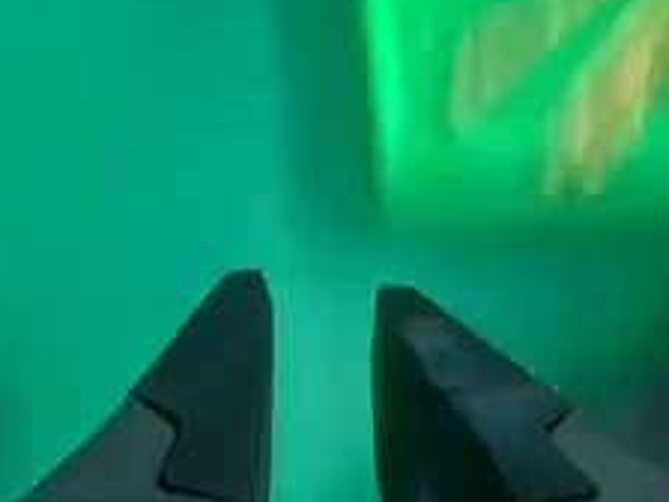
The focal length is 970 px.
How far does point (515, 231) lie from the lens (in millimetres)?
306

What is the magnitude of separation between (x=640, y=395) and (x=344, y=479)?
0.091 m

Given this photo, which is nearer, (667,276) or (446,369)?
(446,369)

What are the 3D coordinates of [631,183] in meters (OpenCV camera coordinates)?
(0.092, -0.022, 0.316)

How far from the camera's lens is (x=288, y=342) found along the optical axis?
0.932ft

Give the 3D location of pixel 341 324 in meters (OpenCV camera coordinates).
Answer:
(0.001, 0.021, 0.289)

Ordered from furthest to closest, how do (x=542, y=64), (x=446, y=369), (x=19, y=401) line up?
1. (x=542, y=64)
2. (x=19, y=401)
3. (x=446, y=369)

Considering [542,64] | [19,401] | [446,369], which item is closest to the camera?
[446,369]

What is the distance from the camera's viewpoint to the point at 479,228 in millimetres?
304

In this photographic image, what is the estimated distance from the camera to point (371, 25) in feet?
0.899

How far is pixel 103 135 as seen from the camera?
286 mm

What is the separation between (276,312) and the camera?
286 millimetres

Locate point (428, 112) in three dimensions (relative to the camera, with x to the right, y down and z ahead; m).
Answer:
(0.028, -0.042, 0.295)

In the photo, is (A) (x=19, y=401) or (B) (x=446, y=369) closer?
(B) (x=446, y=369)

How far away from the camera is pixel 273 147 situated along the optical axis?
297 millimetres

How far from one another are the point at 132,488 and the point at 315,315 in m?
0.225

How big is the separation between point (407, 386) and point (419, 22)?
0.792 feet

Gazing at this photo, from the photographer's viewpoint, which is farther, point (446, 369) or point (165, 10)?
point (165, 10)

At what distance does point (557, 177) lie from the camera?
11.73 inches

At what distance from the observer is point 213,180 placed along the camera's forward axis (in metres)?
0.291

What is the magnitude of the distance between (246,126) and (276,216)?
0.030 m

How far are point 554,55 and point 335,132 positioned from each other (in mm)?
79

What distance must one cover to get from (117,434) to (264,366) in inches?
0.70
